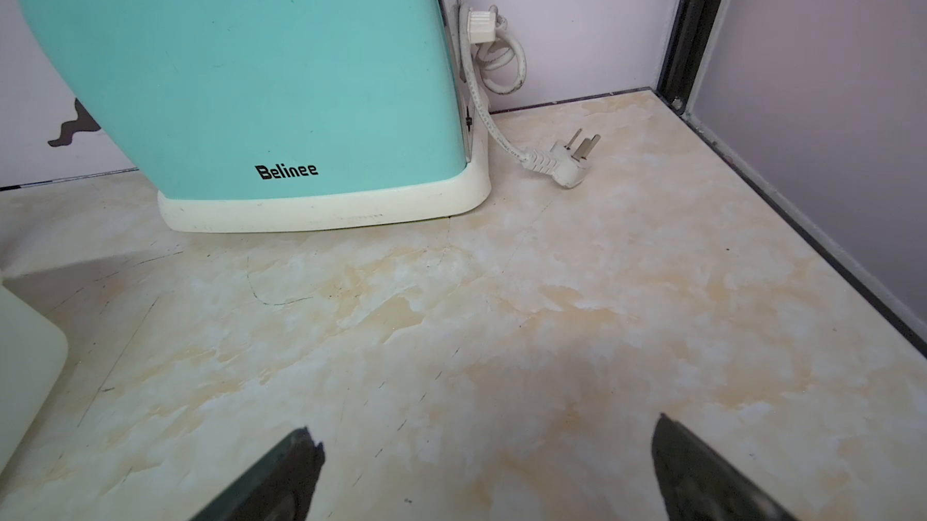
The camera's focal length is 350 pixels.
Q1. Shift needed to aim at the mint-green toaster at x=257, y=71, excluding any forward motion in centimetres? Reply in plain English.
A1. About 14.2 cm left and 8.4 cm up.

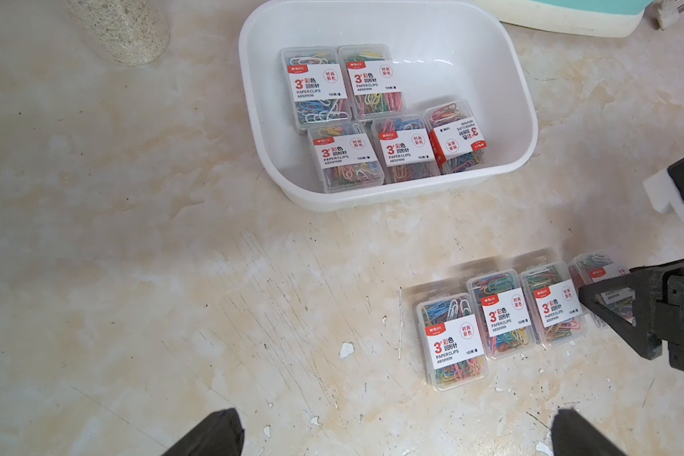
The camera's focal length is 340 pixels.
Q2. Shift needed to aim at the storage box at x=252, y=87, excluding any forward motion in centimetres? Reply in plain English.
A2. About 9.7 cm left and 7.3 cm up.

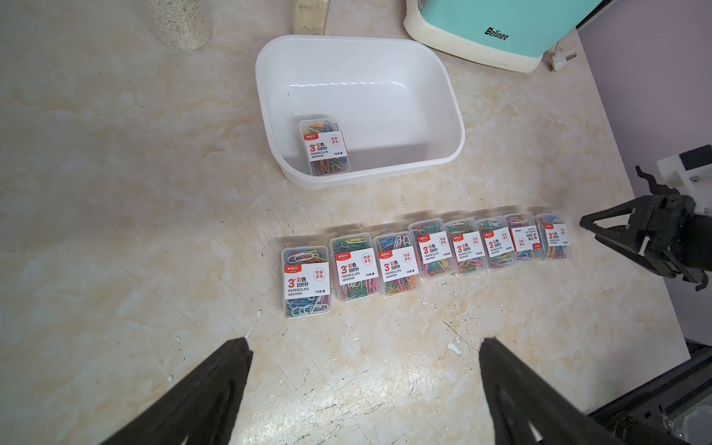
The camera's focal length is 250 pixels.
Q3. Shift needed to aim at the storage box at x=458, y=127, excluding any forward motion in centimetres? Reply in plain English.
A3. About 12.9 cm right and 3.8 cm up.

